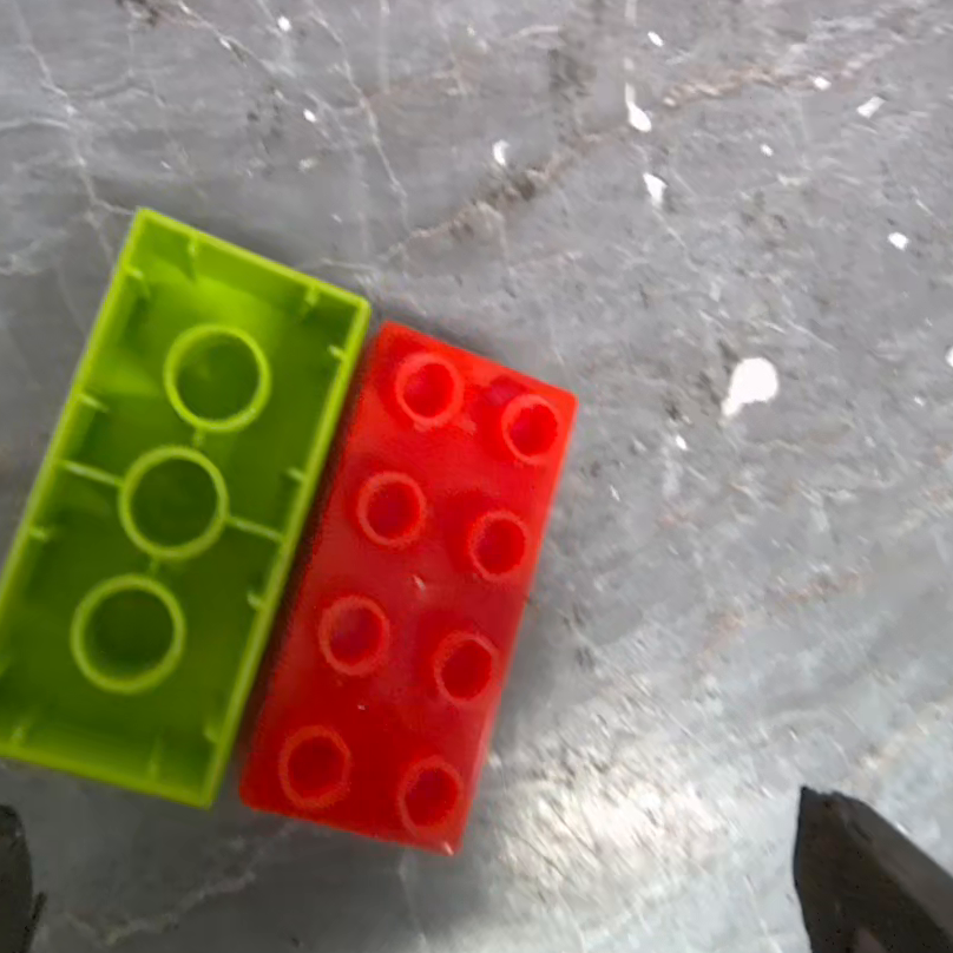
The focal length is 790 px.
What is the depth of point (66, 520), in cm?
9.8
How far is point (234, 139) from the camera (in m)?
0.127
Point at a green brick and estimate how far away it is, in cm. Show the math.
Location: (138, 595)
Opposite edges: (39, 472), (289, 565)
Apparent size = √((289 − 39)² + (565 − 472)²) = 267 px
True size ≈ 3.2 cm
Distance from the camera = focal length × true size ÷ apparent size = 790 × 3.2 ÷ 267 = 9.5 cm
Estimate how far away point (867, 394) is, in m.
0.155
